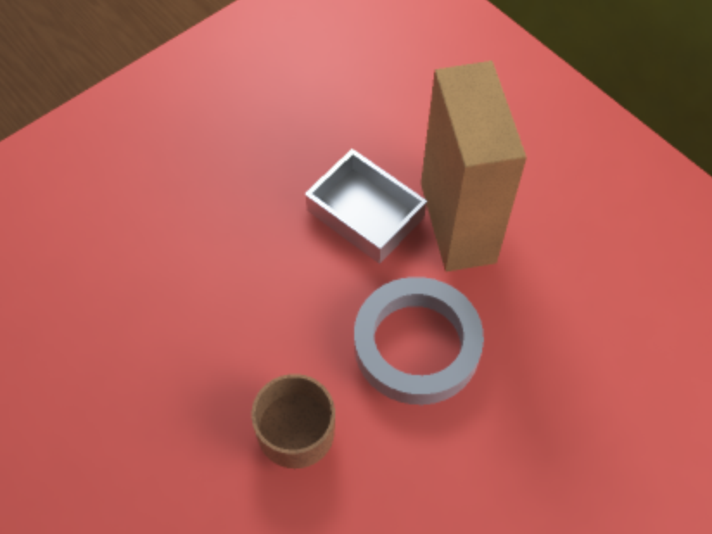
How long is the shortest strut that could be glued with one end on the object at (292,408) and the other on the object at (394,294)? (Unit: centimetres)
4.2

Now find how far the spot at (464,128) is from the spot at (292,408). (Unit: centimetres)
26.8

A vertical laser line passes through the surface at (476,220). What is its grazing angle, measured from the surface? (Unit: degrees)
0

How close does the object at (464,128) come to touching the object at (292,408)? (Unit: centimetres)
16.6

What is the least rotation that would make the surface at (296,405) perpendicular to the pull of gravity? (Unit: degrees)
0

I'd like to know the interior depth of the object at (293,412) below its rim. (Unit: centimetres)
3.5

